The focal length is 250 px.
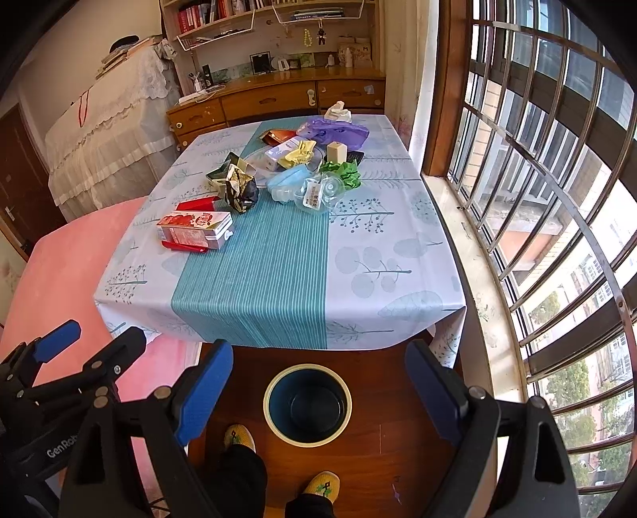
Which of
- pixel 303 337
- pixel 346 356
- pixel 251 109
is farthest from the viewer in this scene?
pixel 251 109

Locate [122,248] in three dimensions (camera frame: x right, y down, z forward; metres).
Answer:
(-0.427, -0.056, 0.398)

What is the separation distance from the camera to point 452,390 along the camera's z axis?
0.234ft

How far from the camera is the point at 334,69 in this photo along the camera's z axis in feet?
3.27

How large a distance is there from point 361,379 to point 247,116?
1329 millimetres

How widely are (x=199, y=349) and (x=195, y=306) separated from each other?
43.2 centimetres

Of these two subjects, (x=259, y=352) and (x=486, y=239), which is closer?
(x=486, y=239)

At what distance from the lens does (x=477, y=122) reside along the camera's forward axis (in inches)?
24.65

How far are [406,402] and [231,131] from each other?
1120mm

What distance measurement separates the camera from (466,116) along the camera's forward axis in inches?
27.46

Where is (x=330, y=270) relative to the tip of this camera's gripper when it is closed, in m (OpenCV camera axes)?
(0.014, -0.042, 0.196)

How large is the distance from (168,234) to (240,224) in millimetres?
129

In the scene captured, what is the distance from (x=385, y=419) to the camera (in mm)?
739

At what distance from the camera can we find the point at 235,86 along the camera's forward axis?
3.101 feet

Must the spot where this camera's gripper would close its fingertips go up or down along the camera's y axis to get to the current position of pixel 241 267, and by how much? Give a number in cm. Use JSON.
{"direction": "up", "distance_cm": 4.7}

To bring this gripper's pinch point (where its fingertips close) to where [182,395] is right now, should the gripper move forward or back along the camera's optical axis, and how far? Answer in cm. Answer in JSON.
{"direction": "back", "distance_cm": 6.1}

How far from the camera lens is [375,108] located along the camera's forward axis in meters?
0.98

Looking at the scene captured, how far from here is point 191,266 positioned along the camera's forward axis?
349 mm

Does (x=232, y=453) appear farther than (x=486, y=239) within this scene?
No

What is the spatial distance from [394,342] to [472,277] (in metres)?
0.50

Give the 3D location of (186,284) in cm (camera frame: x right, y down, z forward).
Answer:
(-20.1, 1.5, 33.0)

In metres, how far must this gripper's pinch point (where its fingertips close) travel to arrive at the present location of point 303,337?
0.23

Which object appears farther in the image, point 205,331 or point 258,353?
point 258,353

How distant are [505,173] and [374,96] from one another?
730mm

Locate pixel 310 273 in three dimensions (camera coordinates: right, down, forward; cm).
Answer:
(-1.2, -0.1, 32.3)

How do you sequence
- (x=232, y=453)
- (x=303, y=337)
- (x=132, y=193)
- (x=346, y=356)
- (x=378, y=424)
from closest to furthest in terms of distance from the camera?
(x=303, y=337), (x=232, y=453), (x=378, y=424), (x=346, y=356), (x=132, y=193)

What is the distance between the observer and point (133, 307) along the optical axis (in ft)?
1.08
